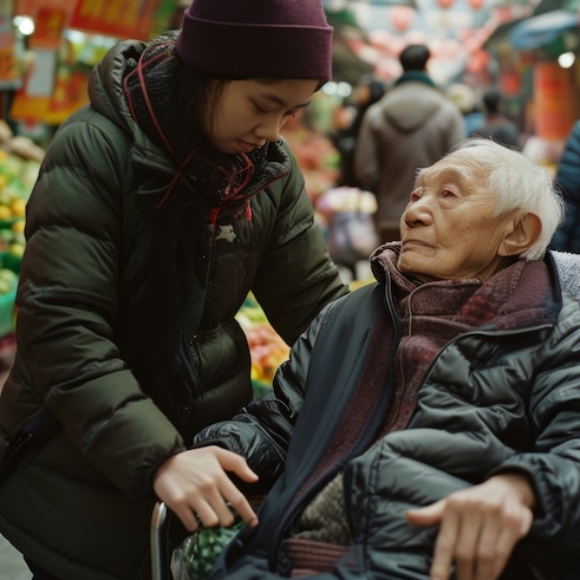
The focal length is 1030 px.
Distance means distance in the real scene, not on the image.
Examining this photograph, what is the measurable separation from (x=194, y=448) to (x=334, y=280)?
0.63 metres

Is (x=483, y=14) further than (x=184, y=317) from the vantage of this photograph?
Yes

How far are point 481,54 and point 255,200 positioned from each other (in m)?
25.9

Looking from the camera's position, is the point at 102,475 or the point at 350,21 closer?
the point at 102,475

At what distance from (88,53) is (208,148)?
690cm

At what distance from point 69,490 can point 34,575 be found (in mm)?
232

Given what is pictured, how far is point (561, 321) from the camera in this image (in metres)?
2.01

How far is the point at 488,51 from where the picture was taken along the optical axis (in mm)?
25950

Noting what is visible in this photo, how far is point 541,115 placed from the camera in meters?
15.7

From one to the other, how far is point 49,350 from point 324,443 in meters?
0.57

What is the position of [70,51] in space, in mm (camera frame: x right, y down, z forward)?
(-1779, -1932, 8308)

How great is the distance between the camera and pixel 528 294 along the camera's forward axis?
6.69ft

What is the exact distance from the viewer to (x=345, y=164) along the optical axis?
9673 mm

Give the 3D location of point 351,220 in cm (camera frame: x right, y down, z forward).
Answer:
(58, -66, 973)

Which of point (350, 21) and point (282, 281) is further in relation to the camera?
point (350, 21)

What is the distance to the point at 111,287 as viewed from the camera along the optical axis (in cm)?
203

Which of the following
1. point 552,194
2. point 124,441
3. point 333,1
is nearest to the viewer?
point 124,441

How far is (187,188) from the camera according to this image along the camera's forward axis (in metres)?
2.06

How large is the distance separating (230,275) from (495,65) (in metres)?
23.5

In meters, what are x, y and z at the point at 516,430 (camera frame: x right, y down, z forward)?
(0.44, 0.27, 1.97)

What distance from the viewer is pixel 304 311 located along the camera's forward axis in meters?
2.52

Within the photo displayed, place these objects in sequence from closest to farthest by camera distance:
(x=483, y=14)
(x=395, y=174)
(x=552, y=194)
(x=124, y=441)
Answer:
(x=124, y=441) → (x=552, y=194) → (x=395, y=174) → (x=483, y=14)

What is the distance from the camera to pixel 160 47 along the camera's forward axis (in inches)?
83.8
